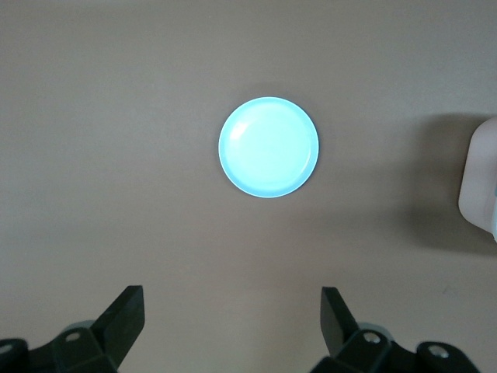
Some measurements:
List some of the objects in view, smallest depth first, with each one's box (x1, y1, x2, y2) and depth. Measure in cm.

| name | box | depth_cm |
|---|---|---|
| white plastic container | [459, 117, 497, 241] | 48.9 |
| light blue round plate | [218, 97, 318, 198] | 56.8 |

